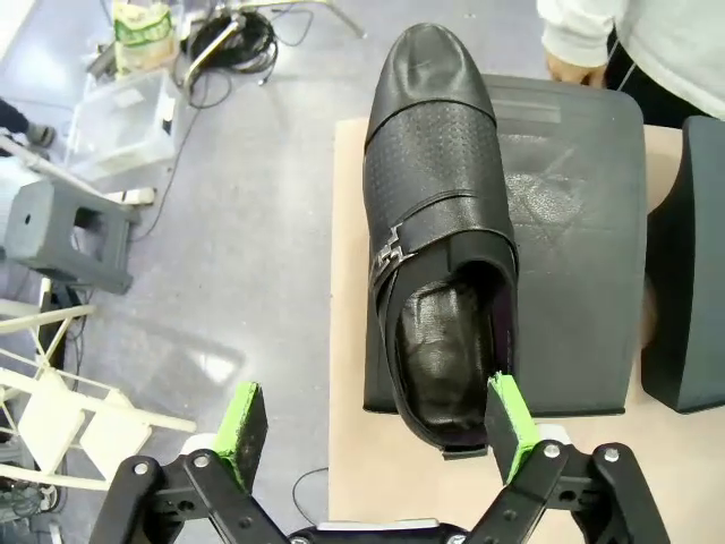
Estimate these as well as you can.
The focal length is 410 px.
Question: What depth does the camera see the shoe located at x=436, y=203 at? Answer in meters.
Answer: 0.20 metres

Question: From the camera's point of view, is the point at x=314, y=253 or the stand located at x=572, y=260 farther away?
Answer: the point at x=314, y=253

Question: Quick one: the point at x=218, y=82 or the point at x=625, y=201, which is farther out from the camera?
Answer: the point at x=218, y=82

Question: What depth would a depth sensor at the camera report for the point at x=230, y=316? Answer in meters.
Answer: 1.28 metres

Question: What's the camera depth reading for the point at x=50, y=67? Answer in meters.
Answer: 1.64 metres

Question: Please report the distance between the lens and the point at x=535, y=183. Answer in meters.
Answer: 0.26 metres

